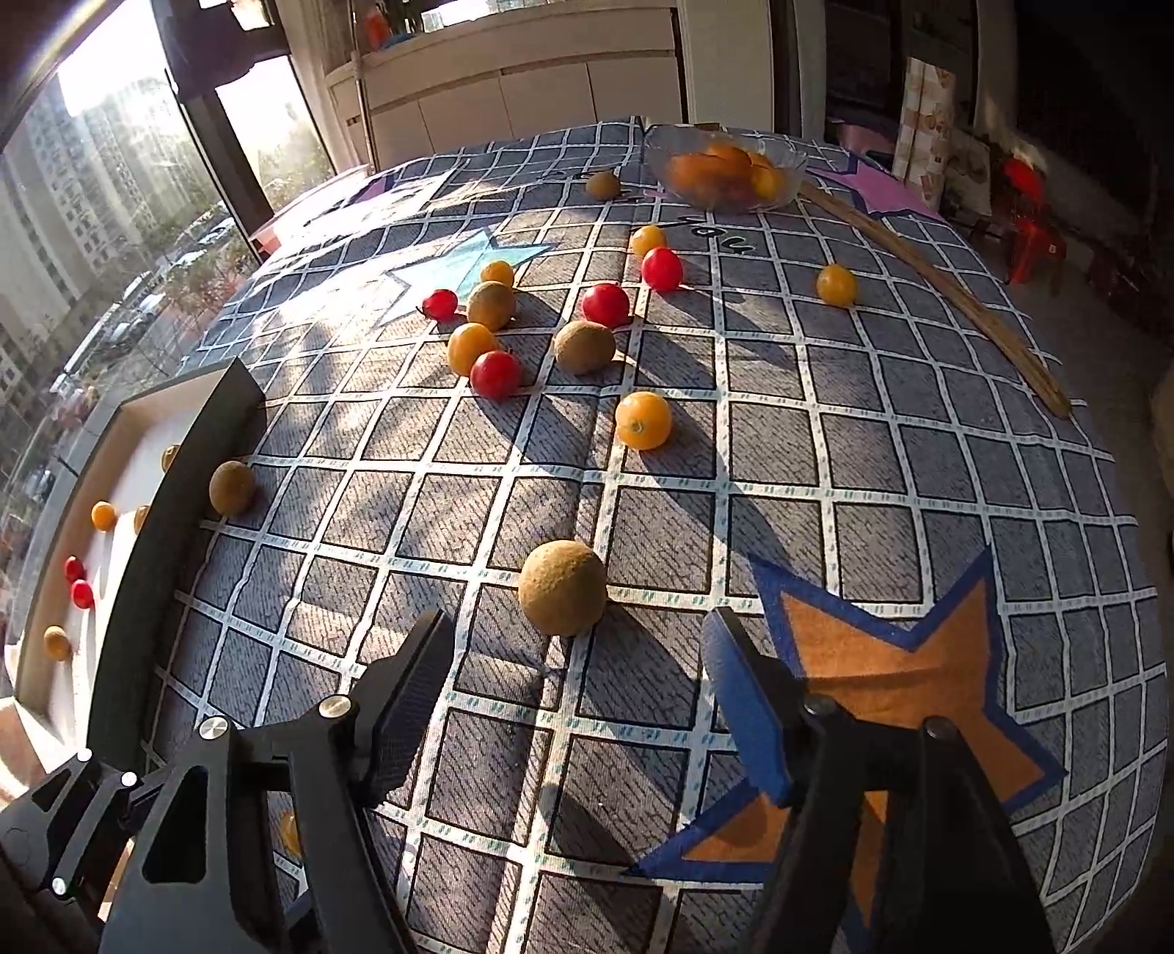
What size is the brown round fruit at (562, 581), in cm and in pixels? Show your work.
Real size ≈ 2.7 cm
Edge pixels: (562, 540), (562, 637)
Size in pixels = 637 − 540 = 97 px
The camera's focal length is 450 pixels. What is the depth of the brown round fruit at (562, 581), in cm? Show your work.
Distance = focal length × real size ÷ size in pixels = 450 × 2.7 ÷ 97 = 12.5 cm
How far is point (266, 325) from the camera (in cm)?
29.6
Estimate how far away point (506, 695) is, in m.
0.12
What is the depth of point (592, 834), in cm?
9.9
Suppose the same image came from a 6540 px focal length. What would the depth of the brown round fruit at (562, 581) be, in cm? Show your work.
Distance = focal length × real size ÷ size in pixels = 6540 × 2.7 ÷ 97 = 182.0 cm
